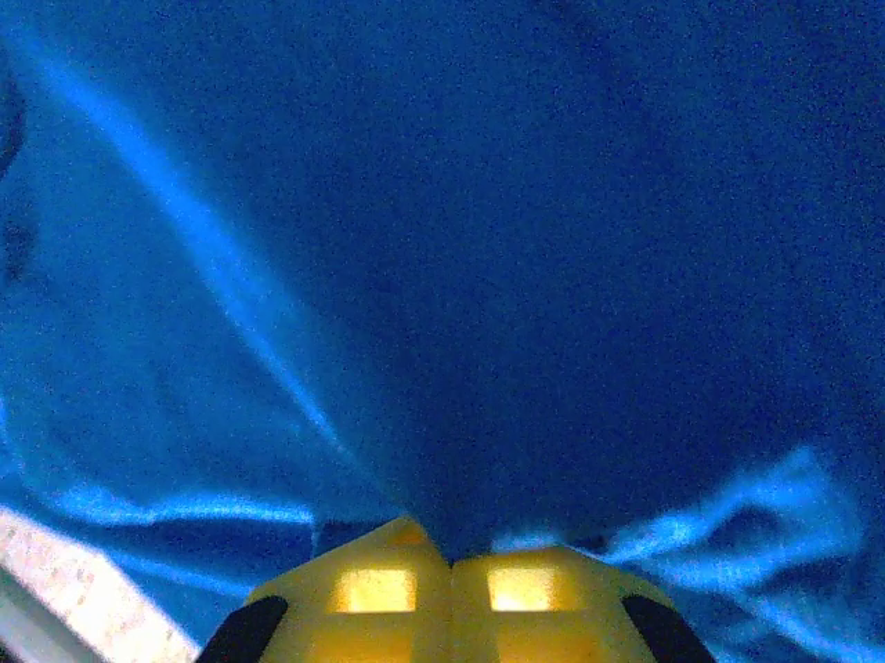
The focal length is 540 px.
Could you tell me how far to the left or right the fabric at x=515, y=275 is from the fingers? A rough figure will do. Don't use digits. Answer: one centimetre right
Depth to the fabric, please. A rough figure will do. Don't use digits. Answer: nine centimetres
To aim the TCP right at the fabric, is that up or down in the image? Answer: up
